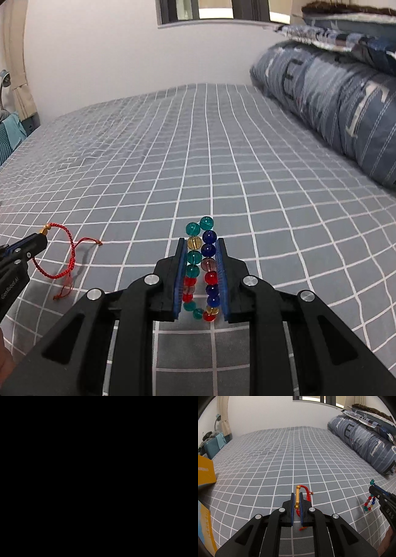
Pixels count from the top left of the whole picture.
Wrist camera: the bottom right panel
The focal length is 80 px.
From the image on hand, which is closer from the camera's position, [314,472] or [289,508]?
[289,508]

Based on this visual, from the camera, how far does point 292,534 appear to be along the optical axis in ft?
0.384

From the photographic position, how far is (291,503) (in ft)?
0.287

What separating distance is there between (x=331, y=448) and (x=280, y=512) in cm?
53.7

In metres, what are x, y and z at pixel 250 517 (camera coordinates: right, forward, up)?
(-0.108, 0.137, -0.093)

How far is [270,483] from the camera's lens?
0.740ft

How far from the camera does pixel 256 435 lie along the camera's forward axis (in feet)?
2.213

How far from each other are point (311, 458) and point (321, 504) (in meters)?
0.248

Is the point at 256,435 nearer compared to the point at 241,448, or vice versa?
the point at 241,448

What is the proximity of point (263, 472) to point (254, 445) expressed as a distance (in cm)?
41.2

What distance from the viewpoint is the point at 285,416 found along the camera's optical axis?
70.1 cm

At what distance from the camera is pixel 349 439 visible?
0.483 meters

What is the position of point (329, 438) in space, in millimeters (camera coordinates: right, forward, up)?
(326, 624, 384)

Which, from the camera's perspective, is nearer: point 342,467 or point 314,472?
point 314,472

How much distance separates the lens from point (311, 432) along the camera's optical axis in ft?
2.214

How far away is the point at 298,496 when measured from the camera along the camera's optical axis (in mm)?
115

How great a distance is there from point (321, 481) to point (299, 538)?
17.8cm
